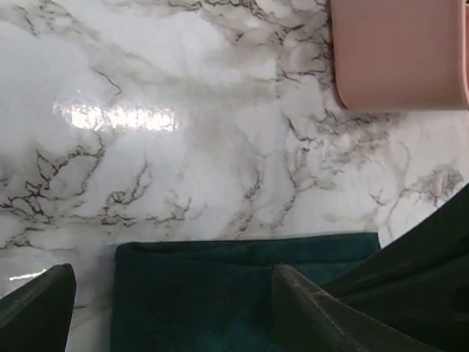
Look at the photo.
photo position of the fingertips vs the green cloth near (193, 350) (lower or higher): higher
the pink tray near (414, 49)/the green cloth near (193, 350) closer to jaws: green cloth
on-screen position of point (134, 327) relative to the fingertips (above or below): below
